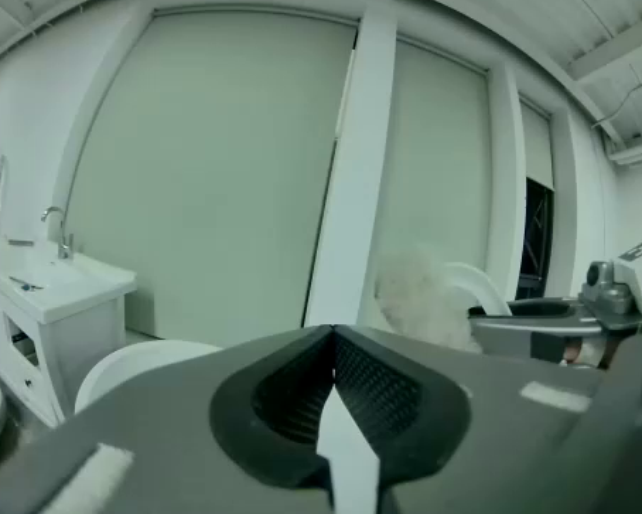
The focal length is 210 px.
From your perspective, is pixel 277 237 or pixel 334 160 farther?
pixel 277 237

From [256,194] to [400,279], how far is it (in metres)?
0.964

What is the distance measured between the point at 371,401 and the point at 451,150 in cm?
137.2

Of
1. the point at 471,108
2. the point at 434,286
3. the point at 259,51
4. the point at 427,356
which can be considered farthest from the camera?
the point at 471,108

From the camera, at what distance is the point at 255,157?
951mm

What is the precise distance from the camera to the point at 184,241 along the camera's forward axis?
977 millimetres

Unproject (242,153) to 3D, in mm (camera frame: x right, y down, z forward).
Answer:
(-393, -496, 943)

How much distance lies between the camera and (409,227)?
1.046 meters

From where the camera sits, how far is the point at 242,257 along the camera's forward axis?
1.009 meters

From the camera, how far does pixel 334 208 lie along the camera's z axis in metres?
0.866

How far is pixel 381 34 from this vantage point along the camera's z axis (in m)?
0.769

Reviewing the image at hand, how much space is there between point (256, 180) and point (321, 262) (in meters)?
0.504

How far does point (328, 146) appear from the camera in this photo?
0.970m

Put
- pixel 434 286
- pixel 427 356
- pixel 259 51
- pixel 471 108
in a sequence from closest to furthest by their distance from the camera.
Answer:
1. pixel 427 356
2. pixel 434 286
3. pixel 259 51
4. pixel 471 108

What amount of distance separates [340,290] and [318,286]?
3.63 inches

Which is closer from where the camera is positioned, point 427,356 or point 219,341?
point 427,356

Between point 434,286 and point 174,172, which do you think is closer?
point 434,286

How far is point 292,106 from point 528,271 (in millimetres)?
2160

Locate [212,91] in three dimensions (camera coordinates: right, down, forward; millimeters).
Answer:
(-602, -862, 880)

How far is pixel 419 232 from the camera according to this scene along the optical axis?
41.43 inches

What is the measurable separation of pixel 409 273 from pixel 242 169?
1024mm

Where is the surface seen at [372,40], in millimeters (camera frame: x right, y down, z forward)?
(259, -1141, 772)

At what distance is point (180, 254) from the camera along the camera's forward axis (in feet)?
3.224
